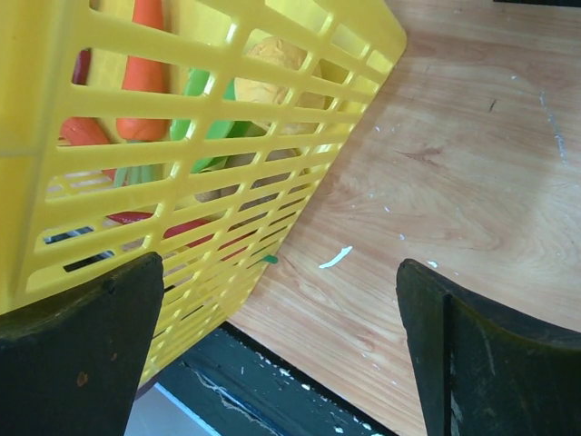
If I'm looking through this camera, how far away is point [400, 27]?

I'd say 21.7 centimeters.

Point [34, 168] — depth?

Somewhere near 9.4 centimeters.

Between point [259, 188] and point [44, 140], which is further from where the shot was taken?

Point [259, 188], it's more distant.

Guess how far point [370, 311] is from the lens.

It's 28.6 centimeters away.

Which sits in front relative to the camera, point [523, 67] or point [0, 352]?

Point [0, 352], it seems.

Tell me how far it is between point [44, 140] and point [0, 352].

4.9 centimeters

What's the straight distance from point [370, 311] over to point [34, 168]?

Best guess: 24.1 centimeters.

